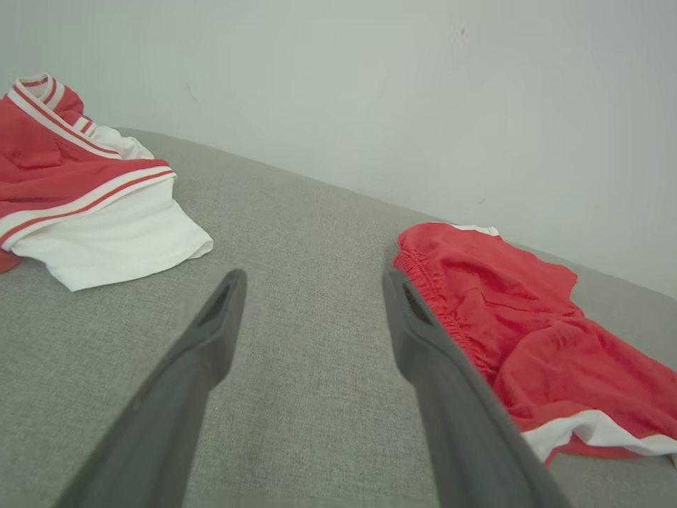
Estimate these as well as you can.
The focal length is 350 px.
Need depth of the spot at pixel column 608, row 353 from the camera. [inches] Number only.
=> 13.5
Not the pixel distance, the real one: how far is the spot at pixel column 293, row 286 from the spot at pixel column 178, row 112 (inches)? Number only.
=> 18.6
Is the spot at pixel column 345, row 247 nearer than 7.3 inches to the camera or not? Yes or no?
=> No.
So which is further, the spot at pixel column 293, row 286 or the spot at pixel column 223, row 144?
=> spot at pixel column 223, row 144
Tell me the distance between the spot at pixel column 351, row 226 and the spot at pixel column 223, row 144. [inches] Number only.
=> 14.2
